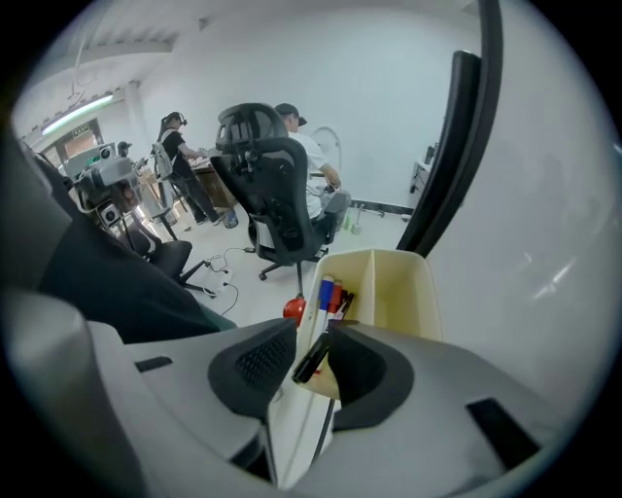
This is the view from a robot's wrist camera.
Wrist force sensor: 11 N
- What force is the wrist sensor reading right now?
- The wrist force sensor reads 11 N.
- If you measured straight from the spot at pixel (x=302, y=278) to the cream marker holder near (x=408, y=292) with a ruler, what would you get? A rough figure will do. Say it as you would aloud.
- One thousand one hundred thirty-seven millimetres.
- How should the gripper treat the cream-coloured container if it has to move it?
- Grip it gently and keep it upright.
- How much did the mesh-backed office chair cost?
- Can't tell from the photo.
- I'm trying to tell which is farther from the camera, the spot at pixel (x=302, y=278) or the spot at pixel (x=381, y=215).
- The spot at pixel (x=381, y=215).
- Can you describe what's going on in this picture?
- A gripper holds a dark pen-like object near a cream holder with markers in it, while people sit and stand in a white-walled room with office chairs behind.
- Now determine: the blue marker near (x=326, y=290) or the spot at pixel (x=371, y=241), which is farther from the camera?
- The spot at pixel (x=371, y=241).
